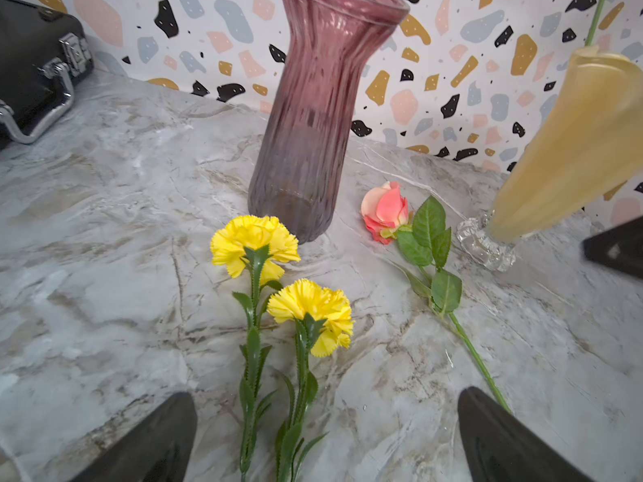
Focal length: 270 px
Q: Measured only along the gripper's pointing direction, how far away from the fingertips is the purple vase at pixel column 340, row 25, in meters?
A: Roughly 0.160 m
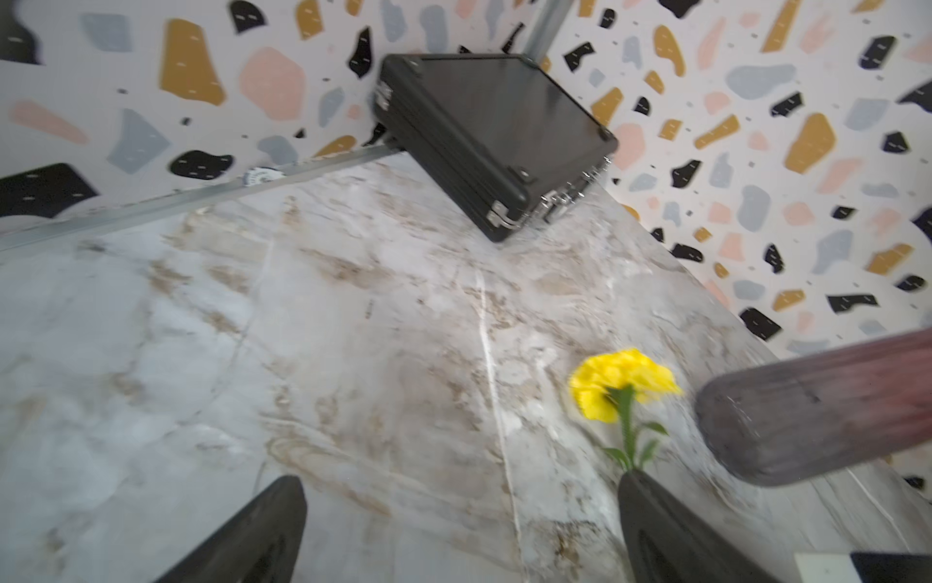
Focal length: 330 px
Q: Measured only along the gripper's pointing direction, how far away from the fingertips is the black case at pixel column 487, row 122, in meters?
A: Roughly 0.307 m
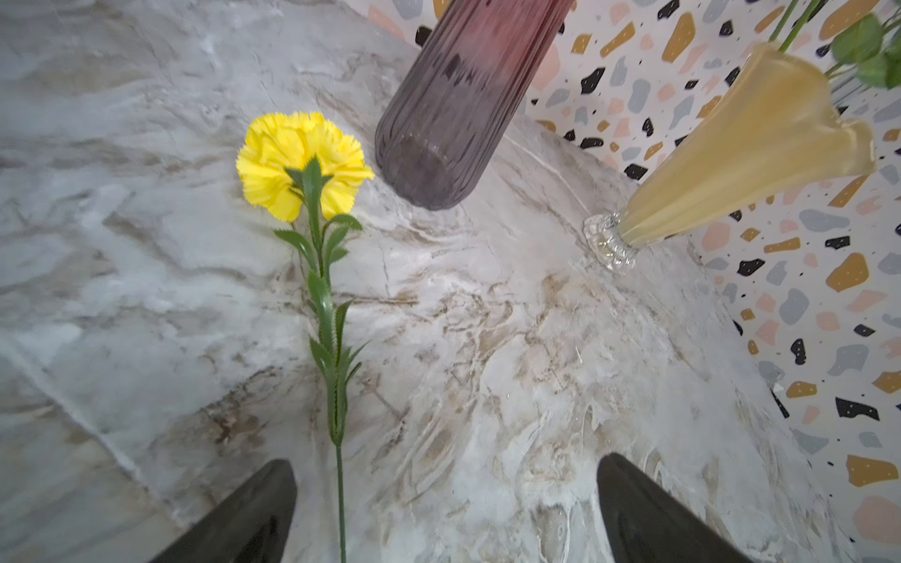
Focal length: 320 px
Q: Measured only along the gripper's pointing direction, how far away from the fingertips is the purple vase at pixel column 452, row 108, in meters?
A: Roughly 0.204 m
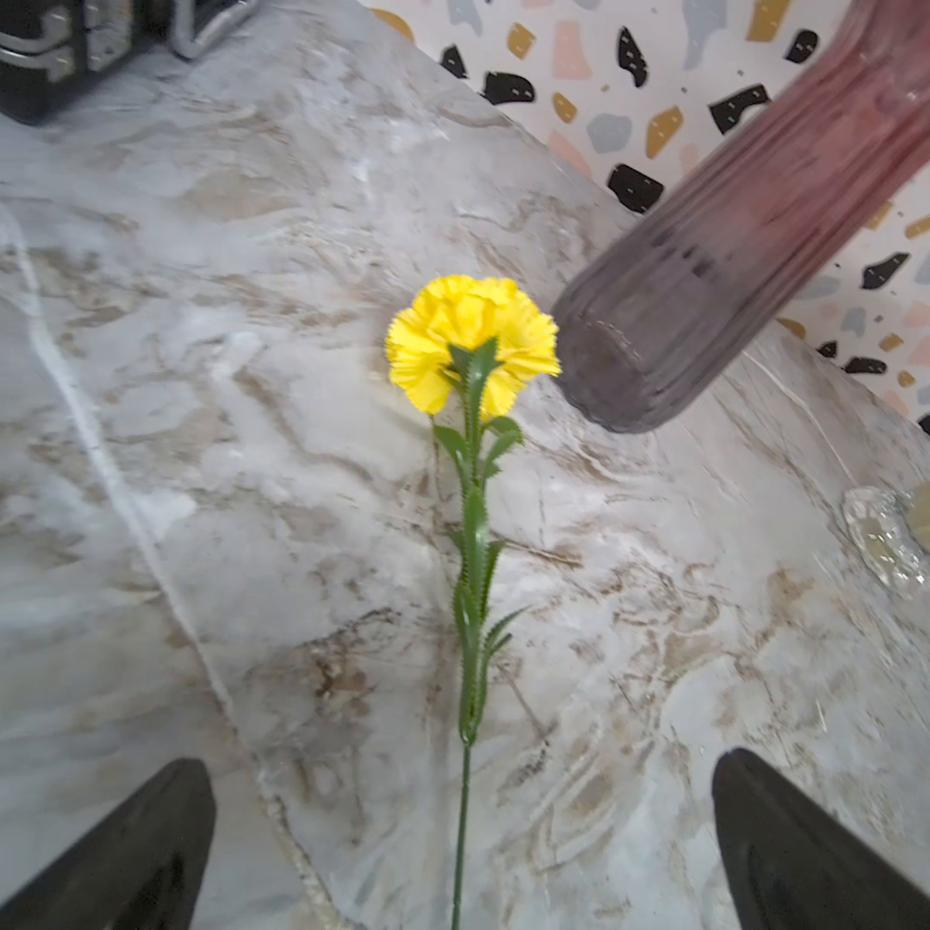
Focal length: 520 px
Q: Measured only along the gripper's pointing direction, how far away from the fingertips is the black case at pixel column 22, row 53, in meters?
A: Roughly 0.179 m
